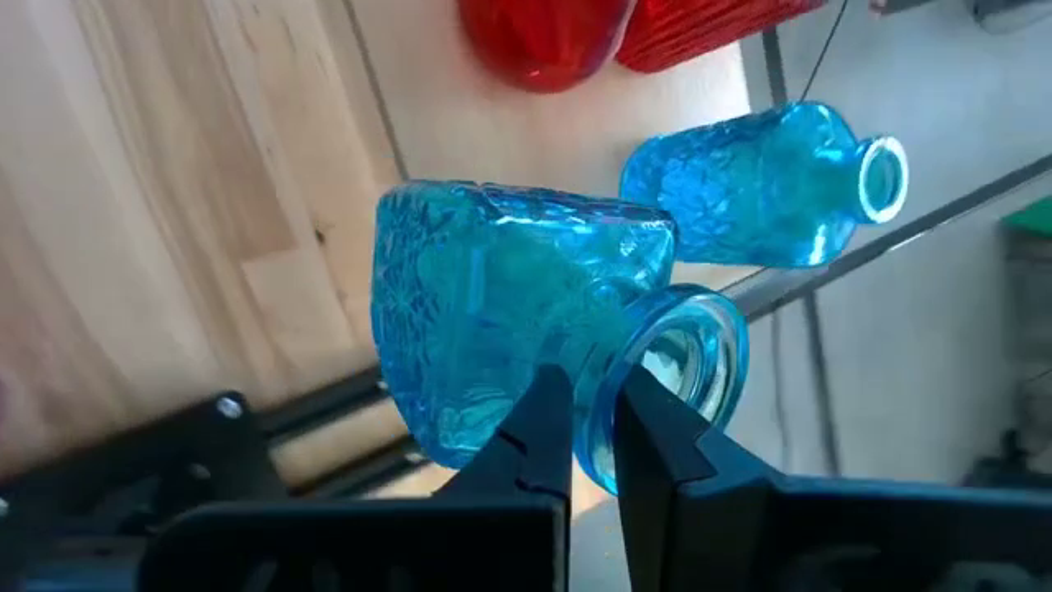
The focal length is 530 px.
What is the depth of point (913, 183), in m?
2.145
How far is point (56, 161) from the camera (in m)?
0.270
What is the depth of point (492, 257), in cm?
12.5
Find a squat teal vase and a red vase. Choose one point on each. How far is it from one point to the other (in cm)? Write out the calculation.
Squat teal vase: pixel (768, 181), depth ~ 19.9 cm
Red vase: pixel (543, 40), depth ~ 19.1 cm
Difference in the image plane ~ 9.8 cm
Depth difference = 19.9 - 19.1 = 0.8 cm
Distance = sqrt(difference in the image plane**2 + depth difference**2) = sqrt(9.8**2 + 0.8**2) = 9.8 cm
